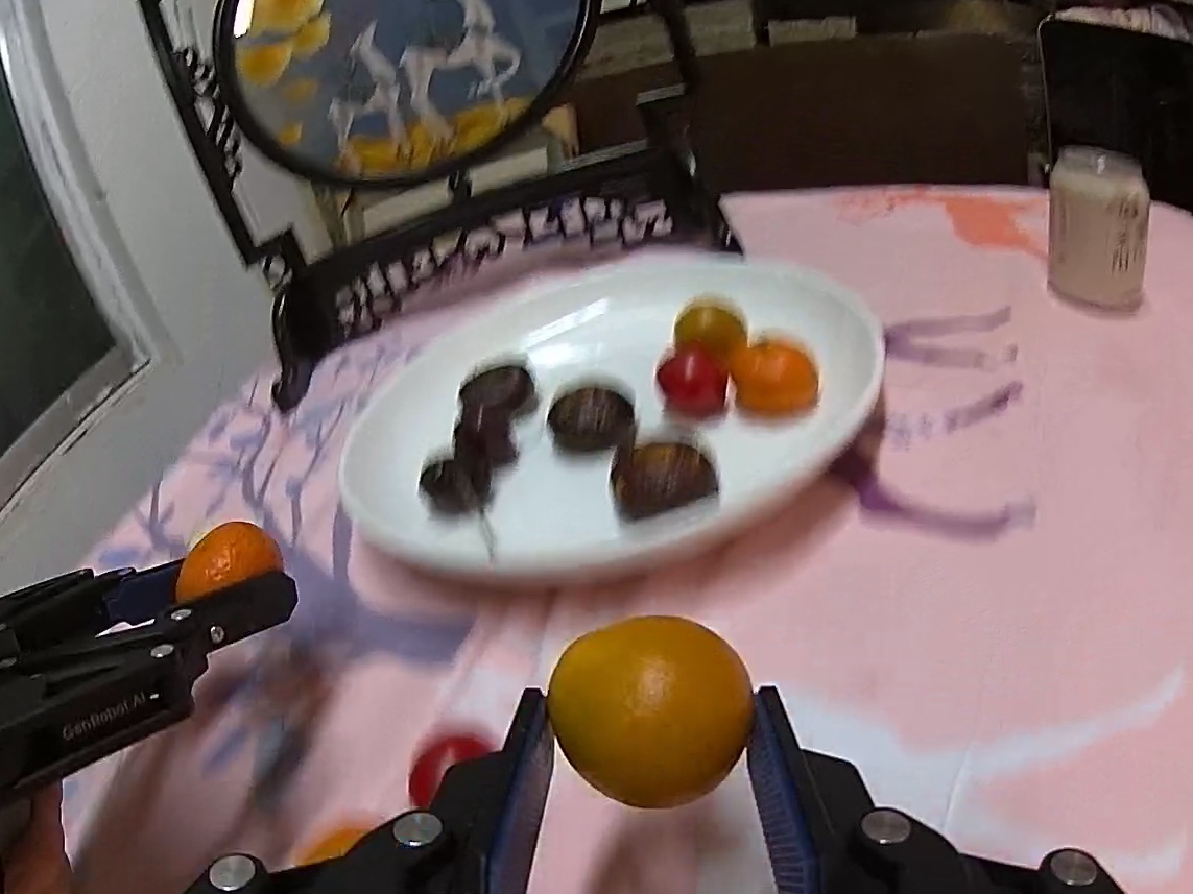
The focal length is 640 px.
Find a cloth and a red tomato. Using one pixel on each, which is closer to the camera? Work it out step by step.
Cloth: pixel (1135, 590), depth ≈ 16.9 cm
Red tomato: pixel (689, 379), depth ≈ 26.7 cm
Comparison: 16.9 < 26.7
Closer: cloth
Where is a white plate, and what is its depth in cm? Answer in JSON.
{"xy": [607, 327], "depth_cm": 36.4}
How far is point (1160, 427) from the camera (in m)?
0.215
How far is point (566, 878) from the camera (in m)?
0.156
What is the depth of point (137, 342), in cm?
99.3
